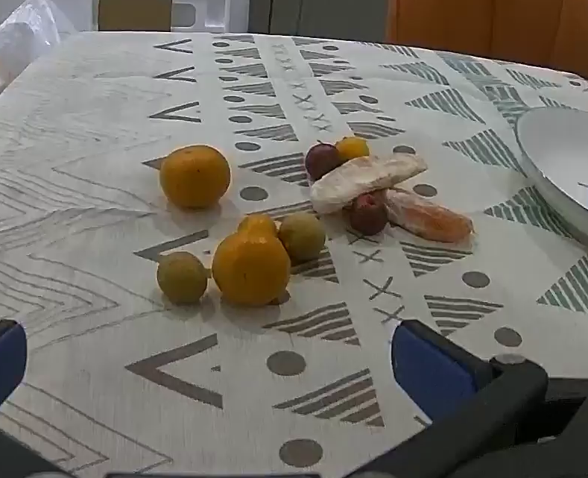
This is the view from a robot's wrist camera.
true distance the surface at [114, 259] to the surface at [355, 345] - 14.1 centimetres.
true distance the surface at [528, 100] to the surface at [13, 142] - 52.8 centimetres.
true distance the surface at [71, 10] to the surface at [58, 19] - 16.1 centimetres.
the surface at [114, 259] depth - 30.2 centimetres.
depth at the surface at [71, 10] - 167.6 centimetres.
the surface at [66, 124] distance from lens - 41.6 centimetres.
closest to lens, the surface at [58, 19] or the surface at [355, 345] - The surface at [355, 345].
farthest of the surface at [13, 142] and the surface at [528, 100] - The surface at [528, 100].
